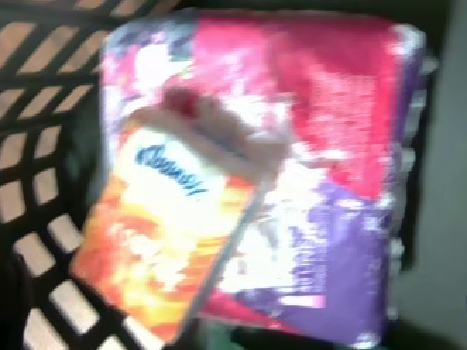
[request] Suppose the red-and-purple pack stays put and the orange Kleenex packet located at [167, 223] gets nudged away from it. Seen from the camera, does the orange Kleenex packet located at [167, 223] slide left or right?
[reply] left
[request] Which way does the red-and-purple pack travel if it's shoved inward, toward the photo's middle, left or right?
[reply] left
